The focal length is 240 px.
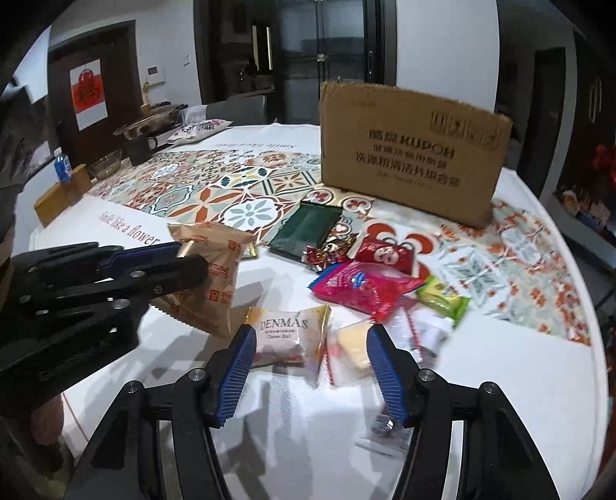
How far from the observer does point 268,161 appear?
42.7 cm

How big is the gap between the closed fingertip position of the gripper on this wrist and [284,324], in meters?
0.026

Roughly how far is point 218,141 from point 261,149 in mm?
234

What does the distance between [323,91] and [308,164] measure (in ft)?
0.576

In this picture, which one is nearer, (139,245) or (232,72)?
(139,245)

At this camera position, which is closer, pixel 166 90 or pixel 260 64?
pixel 166 90

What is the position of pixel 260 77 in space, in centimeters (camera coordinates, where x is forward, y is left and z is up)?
(254.6, 73.3, 267.0)

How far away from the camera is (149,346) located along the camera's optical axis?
0.159 meters

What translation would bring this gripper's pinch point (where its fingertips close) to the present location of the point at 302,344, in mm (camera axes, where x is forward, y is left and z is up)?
(13, 6, -13)

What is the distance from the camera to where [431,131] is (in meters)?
0.205

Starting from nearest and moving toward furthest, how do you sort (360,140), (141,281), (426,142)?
1. (141,281)
2. (426,142)
3. (360,140)

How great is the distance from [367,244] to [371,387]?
4.84 inches

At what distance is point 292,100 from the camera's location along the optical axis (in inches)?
55.62

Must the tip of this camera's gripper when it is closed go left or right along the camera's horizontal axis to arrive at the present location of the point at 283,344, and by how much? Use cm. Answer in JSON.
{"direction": "left", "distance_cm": 1.9}

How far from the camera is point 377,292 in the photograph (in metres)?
0.160

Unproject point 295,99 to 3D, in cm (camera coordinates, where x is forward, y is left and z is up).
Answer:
(139.8, 11.2, 118.7)

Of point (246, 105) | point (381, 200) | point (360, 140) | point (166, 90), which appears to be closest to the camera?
point (360, 140)

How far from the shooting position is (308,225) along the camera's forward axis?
0.248m

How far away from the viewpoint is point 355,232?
0.253 metres

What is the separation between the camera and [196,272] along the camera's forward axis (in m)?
0.127

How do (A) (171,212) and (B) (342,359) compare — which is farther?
(A) (171,212)

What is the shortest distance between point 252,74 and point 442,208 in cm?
348.3

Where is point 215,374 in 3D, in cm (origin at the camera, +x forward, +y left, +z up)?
(7.7, 3.6, -4.1)

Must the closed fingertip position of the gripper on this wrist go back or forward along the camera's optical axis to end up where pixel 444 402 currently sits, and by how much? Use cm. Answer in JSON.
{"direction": "back", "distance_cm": 7.2}

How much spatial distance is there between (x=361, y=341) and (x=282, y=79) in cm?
180.9

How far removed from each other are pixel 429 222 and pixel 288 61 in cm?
166.6

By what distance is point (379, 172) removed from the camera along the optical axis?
0.275 metres
